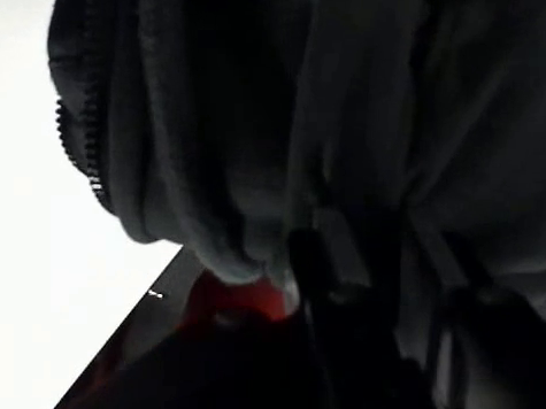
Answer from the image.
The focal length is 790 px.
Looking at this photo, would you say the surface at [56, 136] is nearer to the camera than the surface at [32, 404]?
yes

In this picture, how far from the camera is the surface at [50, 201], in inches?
I'd estimate 27.2 inches.

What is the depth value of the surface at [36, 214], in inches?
Roughly 27.9 inches from the viewpoint.

